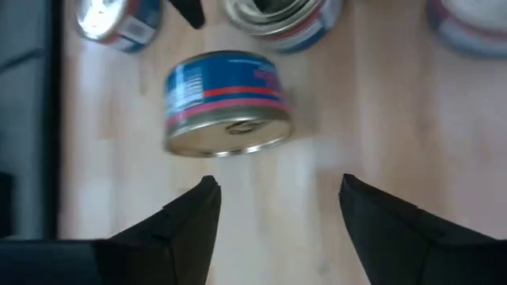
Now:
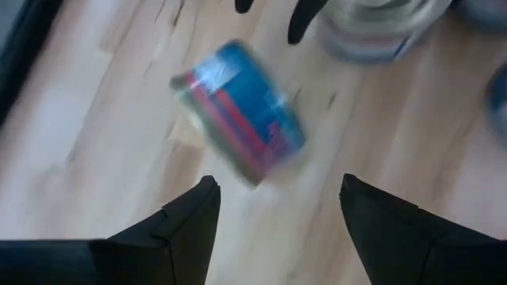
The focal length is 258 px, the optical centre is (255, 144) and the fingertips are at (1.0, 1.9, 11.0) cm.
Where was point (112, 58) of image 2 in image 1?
[110, 141]
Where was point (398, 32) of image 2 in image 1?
[314, 7]
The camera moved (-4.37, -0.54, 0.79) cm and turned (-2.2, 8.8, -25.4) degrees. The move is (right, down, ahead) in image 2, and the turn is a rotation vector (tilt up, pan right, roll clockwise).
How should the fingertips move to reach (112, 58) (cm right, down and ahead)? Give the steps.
Same point in image 1: (110, 141)
Lens distortion: small
With the camera's turn undone = (110, 141) rotated by (2.2, -8.8, 25.4) degrees = (73, 52)
Shift in x = 73 − 112 = -39 px
Pixels from centre = 73 − 255 = -182 px
Depth = (focal length × move right − pixels from centre × move ahead) / shift = (258 × (-4.37) − (-182) × 0.79) / (-39) = (-1127.46 − (-143.78)) / (-39) = -983.68 / (-39) = 25.2 cm
Right of the camera ≈ -14.2 cm
Down from the camera ≈ -8.6 cm
Offset = (right, down, depth) − fingertips = (-14.2, -8.6, 25.2) − (1.0, 1.9, 11.0) = (-15.2, -10.5, 14.2) cm
Would the fingertips close on that exact spot? no
